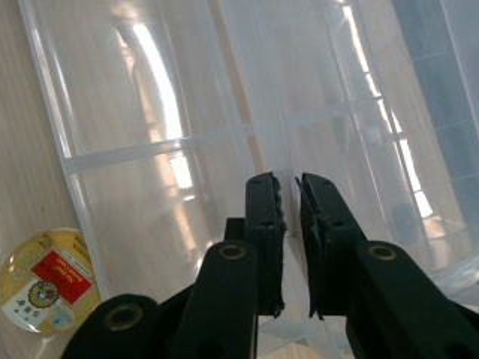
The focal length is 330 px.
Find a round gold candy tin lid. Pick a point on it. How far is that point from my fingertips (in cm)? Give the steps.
Where the fingertips would meet: pixel (283, 204), depth ≈ 11.2 cm
Round gold candy tin lid: pixel (45, 286), depth ≈ 21.7 cm
Forward = object depth - fingertip depth = 21.7 - 11.2 = 10.5 cm
Right of the fingertips ≈ -15.1 cm
Down from the fingertips ≈ 6.3 cm
Total distance = sqrt(forward^2 + right^2 + down^2) = sqrt(10.5^2 + (-15.1)^2 + 6.3^2) = 19.4 cm
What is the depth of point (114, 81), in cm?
27.0
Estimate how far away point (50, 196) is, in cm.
24.5
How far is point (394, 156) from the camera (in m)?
0.35
